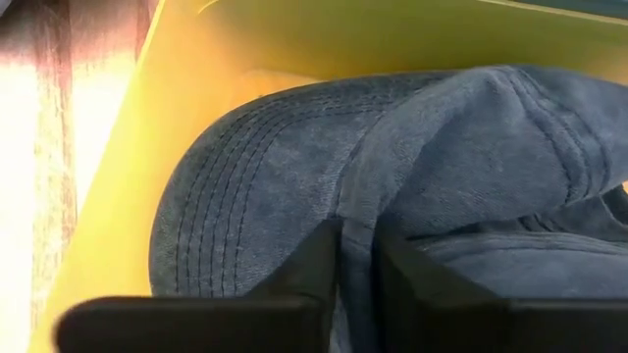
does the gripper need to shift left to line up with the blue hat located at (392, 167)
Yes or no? No
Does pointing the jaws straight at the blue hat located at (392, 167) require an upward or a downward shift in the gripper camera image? I'd say up.
